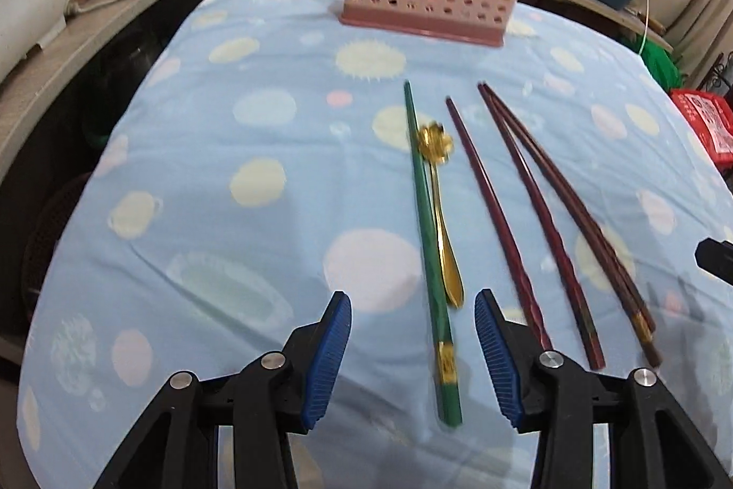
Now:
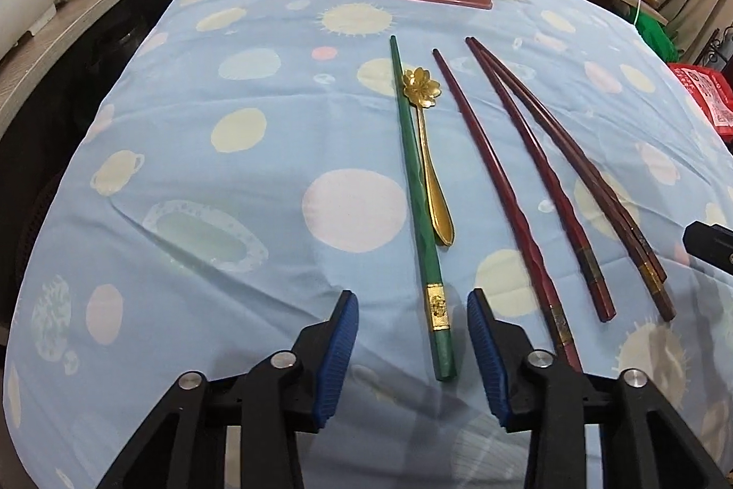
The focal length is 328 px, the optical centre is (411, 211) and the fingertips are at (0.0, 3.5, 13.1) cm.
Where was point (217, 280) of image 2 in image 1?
[245, 335]
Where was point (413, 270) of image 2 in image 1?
[426, 330]
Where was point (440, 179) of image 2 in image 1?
[452, 241]
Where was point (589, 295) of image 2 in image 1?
[582, 348]
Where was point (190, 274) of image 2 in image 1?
[218, 327]
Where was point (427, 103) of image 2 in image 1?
[440, 159]
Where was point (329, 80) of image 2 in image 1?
[344, 130]
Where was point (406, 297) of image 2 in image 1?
[419, 353]
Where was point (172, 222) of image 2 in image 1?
[197, 275]
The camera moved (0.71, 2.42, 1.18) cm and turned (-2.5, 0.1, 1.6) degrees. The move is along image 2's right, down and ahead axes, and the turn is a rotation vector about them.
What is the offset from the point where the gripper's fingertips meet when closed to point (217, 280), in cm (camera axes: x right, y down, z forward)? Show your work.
Match in image 1: (245, 335)
Lens distortion: too large to triangulate
Depth by eye: about 12.2 cm
Right of the camera: about -8.4 cm
Down from the camera: about 3.0 cm
From the fingertips = (right, down, depth) - fingertips = (-8.4, 3.0, 12.2) - (0.0, 3.5, 13.1) = (-8.4, -0.5, -0.9) cm
Is that point where the fingertips would close? no
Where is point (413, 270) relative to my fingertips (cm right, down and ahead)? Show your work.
Match in image 1: (426, 330)
Lens distortion: too large to triangulate
Depth by eye: about 13.9 cm
Right of the camera = (x - centre x) * depth / focal length = (413 - 411) * 13.9 / 328 = 0.1 cm
Down from the camera = (y - centre y) * depth / focal length = (270 - 211) * 13.9 / 328 = 2.5 cm
From the fingertips = (right, down, depth) - fingertips = (0.1, 2.5, 13.9) - (0.0, 3.5, 13.1) = (0.1, -1.0, 0.8) cm
Is that point where the fingertips would close? maybe
